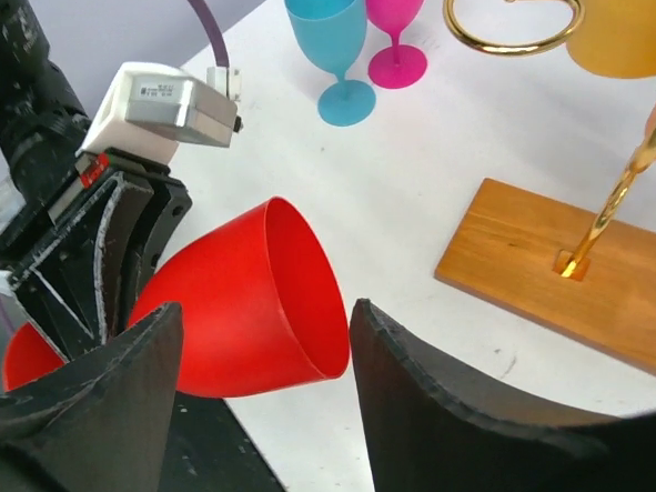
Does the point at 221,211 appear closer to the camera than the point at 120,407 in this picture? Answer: No
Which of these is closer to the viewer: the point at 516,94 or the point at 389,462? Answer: The point at 389,462
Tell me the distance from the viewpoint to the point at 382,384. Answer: ~10.9 centimeters
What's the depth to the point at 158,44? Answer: ~73.3 centimeters
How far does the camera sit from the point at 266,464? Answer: ~45.2 centimeters
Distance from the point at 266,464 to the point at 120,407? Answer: ~41.2 centimeters
